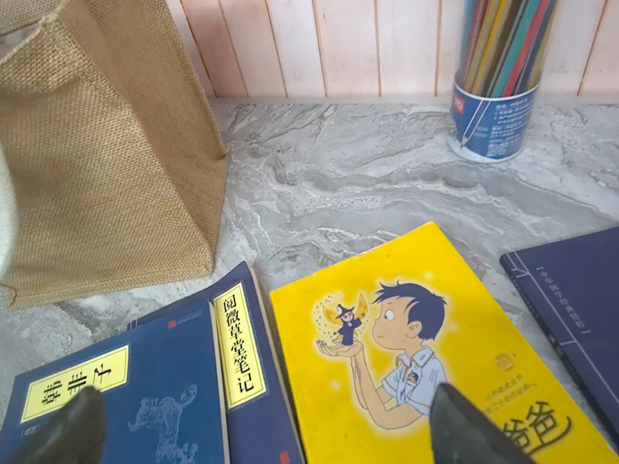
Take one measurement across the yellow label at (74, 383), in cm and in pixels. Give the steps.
Actual size ~ 9.3 cm
Edge pixels: (24, 403), (128, 363)
Size in pixels = sqrt((128 - 24)**2 + (403 - 363)**2) = 111 px
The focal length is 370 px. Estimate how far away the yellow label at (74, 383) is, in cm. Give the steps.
Distance from the camera = focal length * actual size / size in pixels = 370 * 9.3 / 111 = 31.0 cm
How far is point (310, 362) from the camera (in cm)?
25.9
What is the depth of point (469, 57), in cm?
30.0
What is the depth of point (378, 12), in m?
0.443
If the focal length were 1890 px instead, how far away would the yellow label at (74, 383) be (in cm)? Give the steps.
Distance from the camera = focal length * actual size / size in pixels = 1890 * 9.3 / 111 = 158.4 cm
